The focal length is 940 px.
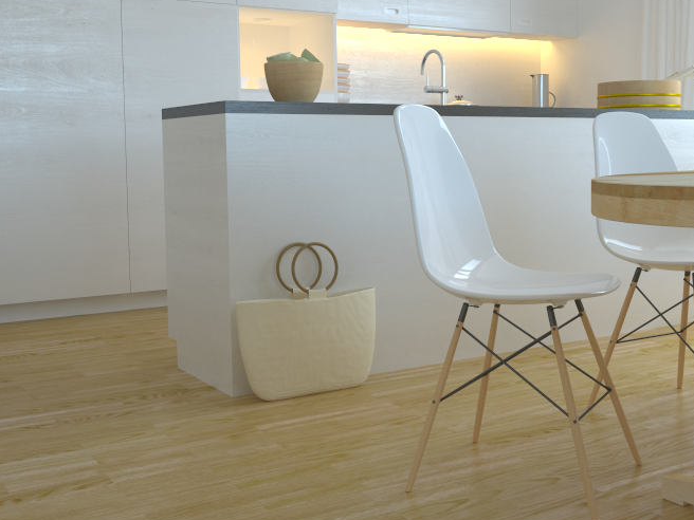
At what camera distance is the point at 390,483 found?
2.24 metres

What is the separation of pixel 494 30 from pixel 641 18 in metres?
0.92

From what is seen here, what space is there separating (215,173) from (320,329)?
0.61 metres

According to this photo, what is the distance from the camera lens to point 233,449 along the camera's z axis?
2.53m

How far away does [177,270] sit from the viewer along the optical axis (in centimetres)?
344

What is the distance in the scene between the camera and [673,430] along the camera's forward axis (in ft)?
8.45

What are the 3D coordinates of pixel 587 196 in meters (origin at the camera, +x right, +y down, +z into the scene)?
(0.98, -0.26, 3.77)

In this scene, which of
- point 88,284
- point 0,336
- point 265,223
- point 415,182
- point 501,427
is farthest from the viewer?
point 88,284

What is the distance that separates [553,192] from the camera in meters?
3.67

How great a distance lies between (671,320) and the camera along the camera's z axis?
408cm

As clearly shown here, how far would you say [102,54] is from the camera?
14.9 feet

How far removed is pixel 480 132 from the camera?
11.4 ft

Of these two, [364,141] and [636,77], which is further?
[636,77]

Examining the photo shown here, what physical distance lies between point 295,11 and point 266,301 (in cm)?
255

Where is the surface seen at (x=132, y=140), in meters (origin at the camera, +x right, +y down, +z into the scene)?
(-1.05, -0.59, 4.65)

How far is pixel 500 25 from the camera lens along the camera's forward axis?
5.96 metres

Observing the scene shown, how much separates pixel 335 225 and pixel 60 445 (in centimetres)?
112

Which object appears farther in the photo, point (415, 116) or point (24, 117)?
point (24, 117)

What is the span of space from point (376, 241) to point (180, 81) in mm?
1922

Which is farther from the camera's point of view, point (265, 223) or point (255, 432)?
point (265, 223)

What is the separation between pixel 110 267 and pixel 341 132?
192 centimetres

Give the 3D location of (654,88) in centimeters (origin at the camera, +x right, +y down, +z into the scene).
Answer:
(136, -76, 405)

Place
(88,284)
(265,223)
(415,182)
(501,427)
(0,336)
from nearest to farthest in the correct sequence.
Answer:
(415,182)
(501,427)
(265,223)
(0,336)
(88,284)
